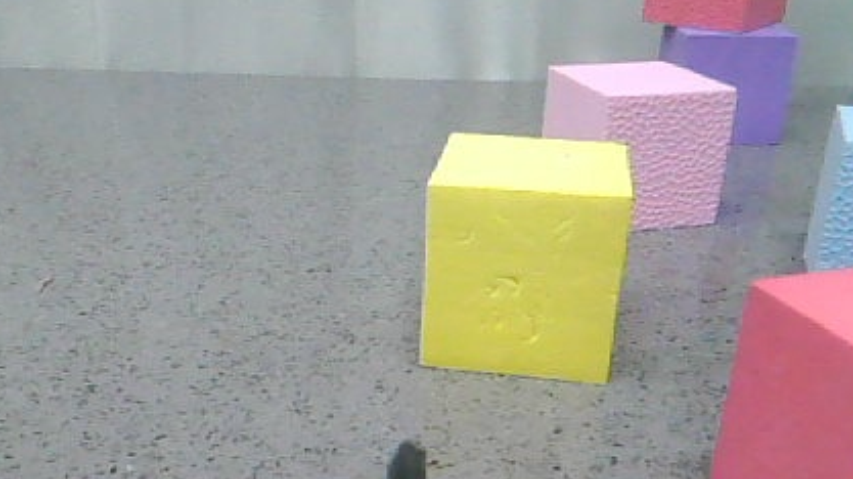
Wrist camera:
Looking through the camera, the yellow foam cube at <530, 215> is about 11.7in away.
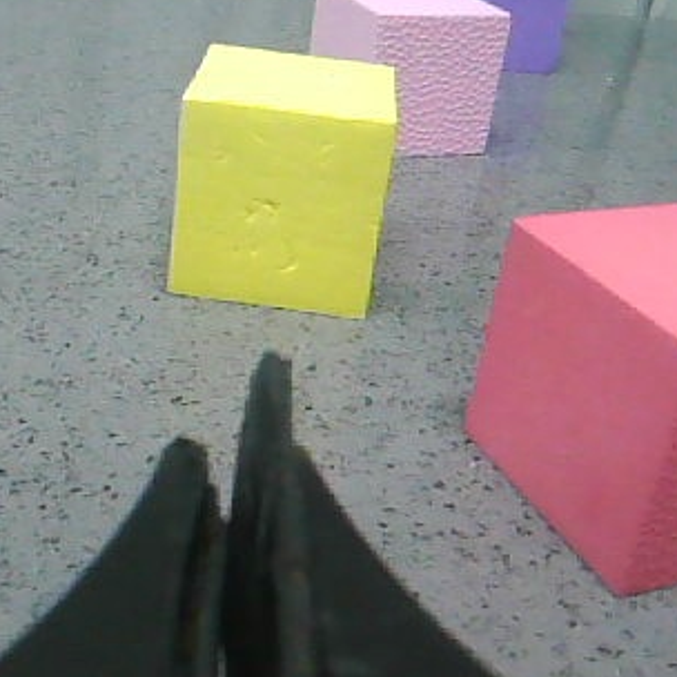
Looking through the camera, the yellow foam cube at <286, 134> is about 11.9in away.
